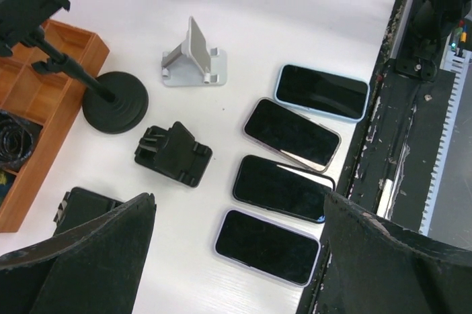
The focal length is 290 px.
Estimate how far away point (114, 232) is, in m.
0.102
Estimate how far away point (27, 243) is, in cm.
45.4
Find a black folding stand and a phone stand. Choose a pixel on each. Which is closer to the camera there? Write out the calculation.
Black folding stand: pixel (8, 25), depth ≈ 23.8 cm
Phone stand: pixel (171, 153), depth ≈ 39.3 cm
Comparison: 23.8 < 39.3
Closer: black folding stand
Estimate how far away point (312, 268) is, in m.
0.420
